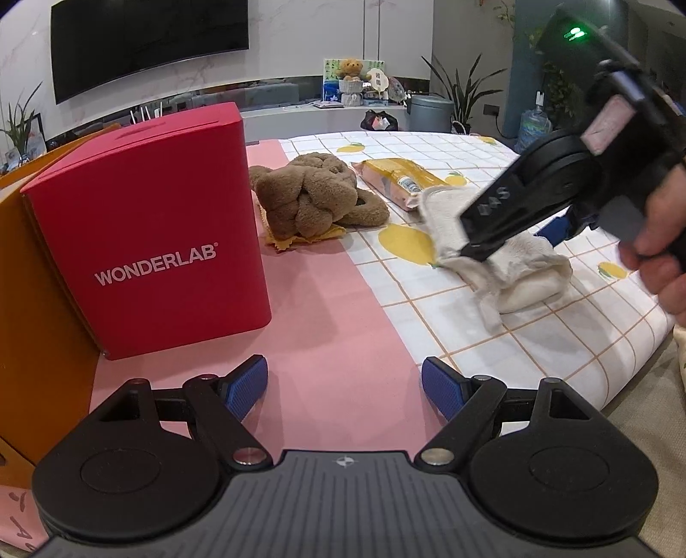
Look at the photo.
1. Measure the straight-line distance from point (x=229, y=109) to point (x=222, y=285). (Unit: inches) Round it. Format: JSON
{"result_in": 4}
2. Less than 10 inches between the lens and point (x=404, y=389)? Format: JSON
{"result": true}
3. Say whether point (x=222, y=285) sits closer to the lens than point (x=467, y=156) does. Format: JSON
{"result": true}
